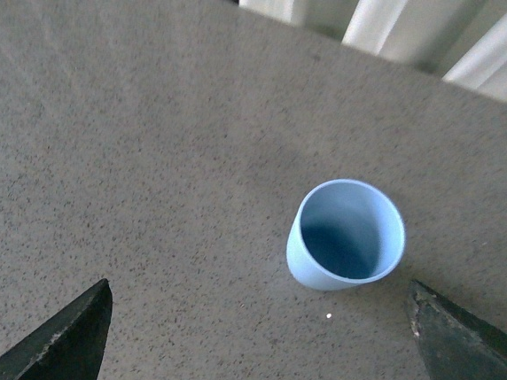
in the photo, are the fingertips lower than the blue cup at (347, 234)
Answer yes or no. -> yes
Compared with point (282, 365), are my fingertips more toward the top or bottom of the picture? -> top
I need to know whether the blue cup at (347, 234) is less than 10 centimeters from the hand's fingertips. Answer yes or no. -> no
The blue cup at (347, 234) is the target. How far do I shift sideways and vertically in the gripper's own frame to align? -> 10.5 centimeters right and 10.5 centimeters down
